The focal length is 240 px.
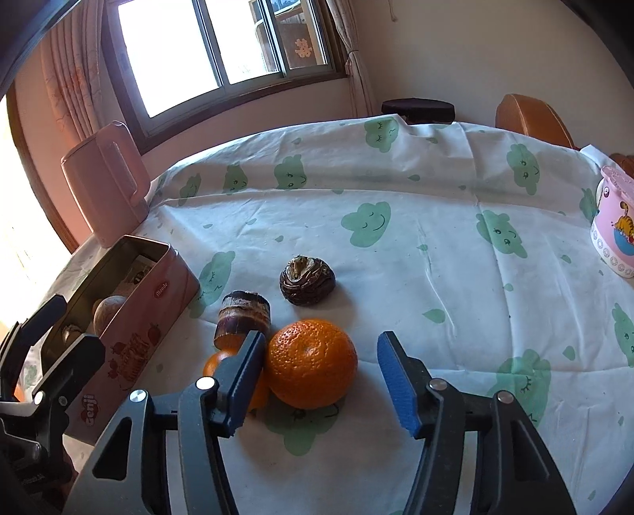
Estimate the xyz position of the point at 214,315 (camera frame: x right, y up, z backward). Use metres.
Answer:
(-0.080, -0.033, -0.173)

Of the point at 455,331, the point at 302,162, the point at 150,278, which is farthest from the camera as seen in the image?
the point at 302,162

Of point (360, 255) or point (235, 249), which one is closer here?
point (360, 255)

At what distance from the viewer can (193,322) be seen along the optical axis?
0.567ft

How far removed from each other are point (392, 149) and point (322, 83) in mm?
1844

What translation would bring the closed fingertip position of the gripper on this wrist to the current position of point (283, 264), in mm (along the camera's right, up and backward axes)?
(-30, 44, -68)

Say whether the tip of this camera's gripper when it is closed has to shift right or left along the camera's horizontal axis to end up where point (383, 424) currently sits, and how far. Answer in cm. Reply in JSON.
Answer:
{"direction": "right", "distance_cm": 3.1}

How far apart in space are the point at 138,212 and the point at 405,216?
458 millimetres

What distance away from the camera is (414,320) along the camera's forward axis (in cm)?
13.7

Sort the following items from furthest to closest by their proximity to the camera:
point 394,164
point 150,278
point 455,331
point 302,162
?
point 302,162 → point 394,164 → point 150,278 → point 455,331

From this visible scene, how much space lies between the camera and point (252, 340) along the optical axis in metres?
0.104

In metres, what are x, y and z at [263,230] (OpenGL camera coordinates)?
(-0.056, 0.042, -0.236)

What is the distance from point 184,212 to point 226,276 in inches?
7.44

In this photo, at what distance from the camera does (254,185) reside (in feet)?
1.008

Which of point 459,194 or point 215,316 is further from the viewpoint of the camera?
point 459,194

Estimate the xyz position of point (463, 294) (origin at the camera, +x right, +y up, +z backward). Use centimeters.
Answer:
(9.4, -1.4, -13.9)

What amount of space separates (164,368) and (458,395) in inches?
7.34

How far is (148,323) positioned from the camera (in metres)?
0.155

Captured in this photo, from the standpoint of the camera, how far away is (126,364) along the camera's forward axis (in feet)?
0.442

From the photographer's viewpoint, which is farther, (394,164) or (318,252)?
(394,164)

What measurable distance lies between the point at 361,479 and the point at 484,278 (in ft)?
0.483

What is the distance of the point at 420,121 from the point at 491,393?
194.4 cm

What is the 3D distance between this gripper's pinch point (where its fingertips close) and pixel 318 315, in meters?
0.029

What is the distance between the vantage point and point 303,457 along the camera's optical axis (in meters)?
0.097

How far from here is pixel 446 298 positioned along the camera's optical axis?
14.1 cm

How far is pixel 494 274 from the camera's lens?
143 mm

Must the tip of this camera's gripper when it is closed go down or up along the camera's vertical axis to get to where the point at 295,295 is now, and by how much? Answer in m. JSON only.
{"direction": "up", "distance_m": 0.022}
